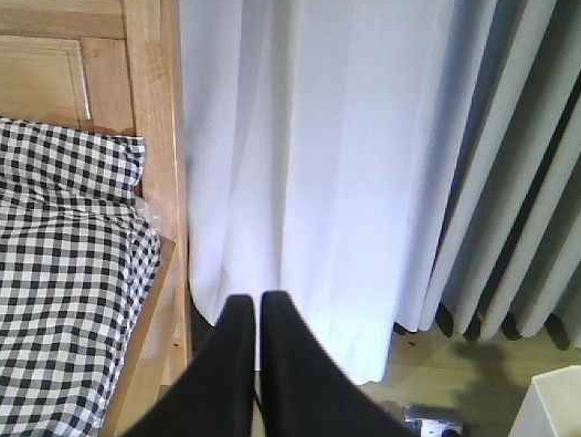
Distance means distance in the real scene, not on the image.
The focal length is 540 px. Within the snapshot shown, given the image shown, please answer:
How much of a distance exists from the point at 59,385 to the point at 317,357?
0.559 m

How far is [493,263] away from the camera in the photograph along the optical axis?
122.1 cm

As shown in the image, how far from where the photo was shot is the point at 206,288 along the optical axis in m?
1.039

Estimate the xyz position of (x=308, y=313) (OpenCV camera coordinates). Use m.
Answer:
(0.035, 0.184, 1.076)

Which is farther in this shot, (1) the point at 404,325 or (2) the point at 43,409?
(1) the point at 404,325

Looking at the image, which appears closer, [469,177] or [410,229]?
[410,229]

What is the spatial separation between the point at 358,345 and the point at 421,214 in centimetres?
29.5

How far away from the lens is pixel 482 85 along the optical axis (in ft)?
3.256

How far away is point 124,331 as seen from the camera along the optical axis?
0.681 meters

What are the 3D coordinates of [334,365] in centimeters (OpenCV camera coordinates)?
(0.7, 2.3, 8.9)

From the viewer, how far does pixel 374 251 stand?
3.371ft

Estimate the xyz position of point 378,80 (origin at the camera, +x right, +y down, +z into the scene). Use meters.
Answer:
(0.139, -0.220, 0.873)

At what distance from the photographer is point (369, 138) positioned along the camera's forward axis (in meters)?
0.923

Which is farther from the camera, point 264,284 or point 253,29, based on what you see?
point 264,284

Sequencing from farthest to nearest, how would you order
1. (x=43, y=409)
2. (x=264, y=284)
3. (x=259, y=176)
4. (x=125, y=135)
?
(x=264, y=284)
(x=259, y=176)
(x=125, y=135)
(x=43, y=409)

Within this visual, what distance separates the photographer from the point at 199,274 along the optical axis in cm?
103.4

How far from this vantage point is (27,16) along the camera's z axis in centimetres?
72.5

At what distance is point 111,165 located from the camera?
32.19 inches

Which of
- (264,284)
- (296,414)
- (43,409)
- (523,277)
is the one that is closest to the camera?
(296,414)

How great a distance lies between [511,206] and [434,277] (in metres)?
0.226

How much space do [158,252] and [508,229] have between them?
723 mm

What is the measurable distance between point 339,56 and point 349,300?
471 mm

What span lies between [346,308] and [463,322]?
38.5cm
